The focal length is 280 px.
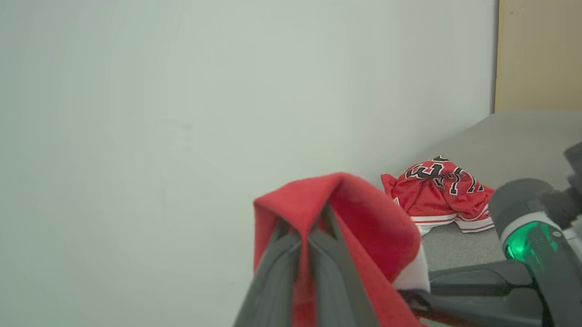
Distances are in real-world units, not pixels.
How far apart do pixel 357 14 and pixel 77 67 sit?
64.7cm

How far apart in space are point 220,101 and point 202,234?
279 millimetres

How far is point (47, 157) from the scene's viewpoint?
43.1cm

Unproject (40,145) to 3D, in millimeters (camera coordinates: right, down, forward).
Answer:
(-377, -28, 426)

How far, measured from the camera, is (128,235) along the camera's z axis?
19.96 inches

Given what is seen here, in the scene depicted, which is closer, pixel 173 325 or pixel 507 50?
pixel 173 325

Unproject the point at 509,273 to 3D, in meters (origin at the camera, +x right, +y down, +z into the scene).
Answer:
(0.133, 0.067, 0.156)

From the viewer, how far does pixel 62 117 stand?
17.26 inches

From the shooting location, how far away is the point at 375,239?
0.132 meters

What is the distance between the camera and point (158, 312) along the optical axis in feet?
1.799

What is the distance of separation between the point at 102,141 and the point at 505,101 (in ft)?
4.624

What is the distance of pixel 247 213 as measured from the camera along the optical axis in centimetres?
64.7

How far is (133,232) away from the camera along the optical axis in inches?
20.16

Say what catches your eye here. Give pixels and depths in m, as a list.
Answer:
- jersey (441, 190): 0.475 m
- beige panel (579, 38): 0.916 m
- seat (527, 142): 0.764 m

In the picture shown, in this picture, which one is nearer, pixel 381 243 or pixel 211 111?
pixel 381 243

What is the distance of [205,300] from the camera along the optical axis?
0.606 m

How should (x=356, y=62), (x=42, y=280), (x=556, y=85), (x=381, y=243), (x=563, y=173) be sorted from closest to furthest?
(x=381, y=243), (x=42, y=280), (x=563, y=173), (x=356, y=62), (x=556, y=85)

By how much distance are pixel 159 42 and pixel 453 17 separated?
1.046m
